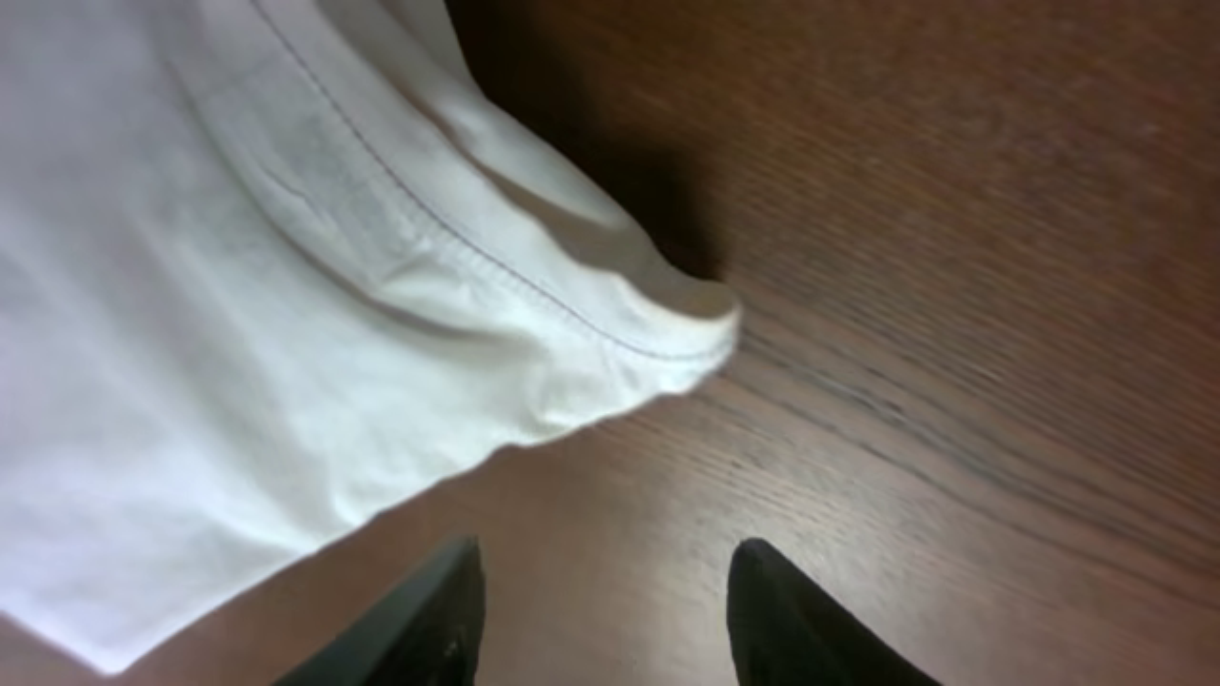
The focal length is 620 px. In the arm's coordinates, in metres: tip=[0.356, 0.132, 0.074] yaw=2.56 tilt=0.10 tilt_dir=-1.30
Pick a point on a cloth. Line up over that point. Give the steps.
Cloth: pixel (336, 296)
Where the gripper would land: (626, 376)
Offset right in the image ≈ -0.078 m
Offset up in the image ≈ 0.019 m
Image right, in the arm's axes = (cos(yaw), sin(yaw)) = (cos(2.56), sin(2.56)) = (-0.836, 0.549)
Image up, in the arm's axes = (-sin(yaw), cos(yaw)) = (-0.549, -0.836)
Move = offset right · image right + offset up · image up = -0.078 · (-0.836, 0.549) + 0.019 · (-0.549, -0.836) = (0.055, -0.059) m
New position = tip + move = (0.356, 0.132) + (0.055, -0.059) = (0.411, 0.073) m
Distance to move = √(0.055² + (-0.059)²) = 0.081 m
Lined up already (within 0.02 m)? 0.081 ≥ 0.02, so no
